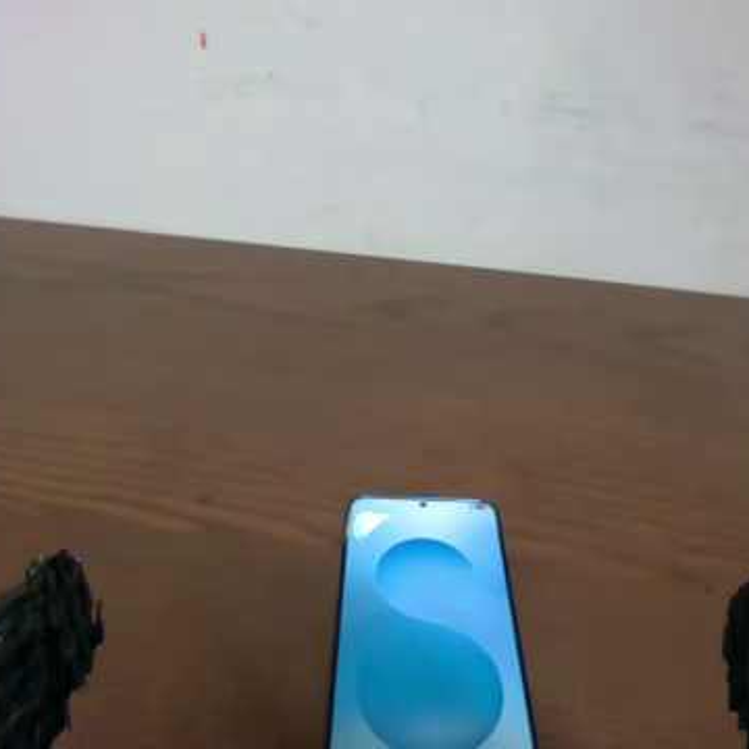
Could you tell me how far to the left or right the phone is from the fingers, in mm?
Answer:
7 millimetres to the right
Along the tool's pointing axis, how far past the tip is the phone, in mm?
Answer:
122 millimetres
